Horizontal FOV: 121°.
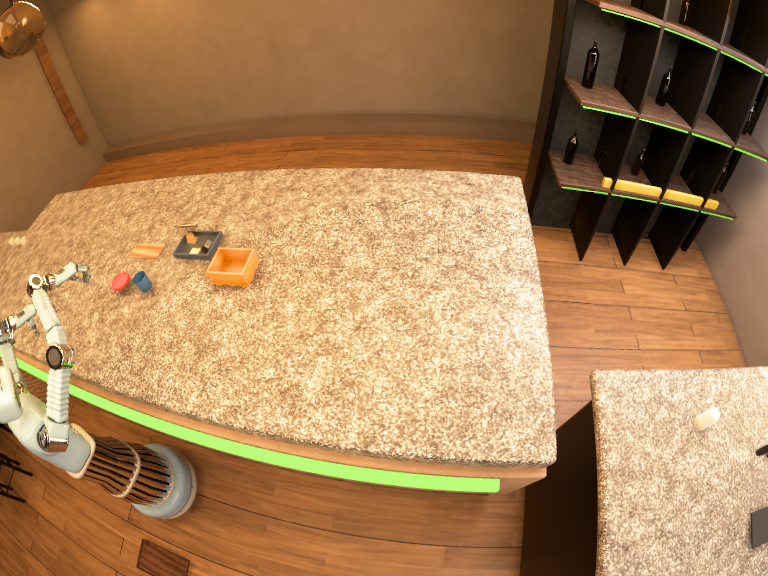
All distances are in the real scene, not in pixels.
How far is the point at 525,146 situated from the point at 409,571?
13.753 ft

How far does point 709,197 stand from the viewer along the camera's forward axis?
2036 mm

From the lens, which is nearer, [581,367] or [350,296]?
[350,296]

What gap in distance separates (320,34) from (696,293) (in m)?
4.642

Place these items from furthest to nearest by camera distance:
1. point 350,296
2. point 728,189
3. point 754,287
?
point 728,189
point 754,287
point 350,296

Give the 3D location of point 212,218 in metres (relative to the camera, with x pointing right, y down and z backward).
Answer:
(-0.882, -0.358, -1.712)

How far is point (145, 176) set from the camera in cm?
417.1

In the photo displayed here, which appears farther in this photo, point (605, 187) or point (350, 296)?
point (605, 187)

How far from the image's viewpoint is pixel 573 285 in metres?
2.581

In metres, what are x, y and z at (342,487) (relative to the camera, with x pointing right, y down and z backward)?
(-0.235, 1.127, -1.842)

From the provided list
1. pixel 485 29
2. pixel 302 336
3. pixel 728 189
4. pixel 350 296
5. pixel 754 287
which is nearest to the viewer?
pixel 302 336

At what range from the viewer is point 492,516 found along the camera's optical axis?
5.486 ft

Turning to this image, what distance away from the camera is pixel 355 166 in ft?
12.163

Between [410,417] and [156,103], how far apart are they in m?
5.568

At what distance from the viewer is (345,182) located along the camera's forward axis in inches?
70.51

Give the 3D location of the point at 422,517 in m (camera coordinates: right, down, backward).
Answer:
(0.210, 1.250, -1.709)

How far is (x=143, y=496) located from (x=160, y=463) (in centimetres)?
22.8

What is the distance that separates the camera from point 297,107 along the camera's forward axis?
4176mm

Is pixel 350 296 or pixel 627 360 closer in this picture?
pixel 350 296

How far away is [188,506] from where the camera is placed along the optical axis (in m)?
1.693

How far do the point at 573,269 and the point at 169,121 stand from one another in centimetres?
557.2

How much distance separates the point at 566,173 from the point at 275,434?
2320mm

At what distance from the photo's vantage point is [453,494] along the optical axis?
5.825ft
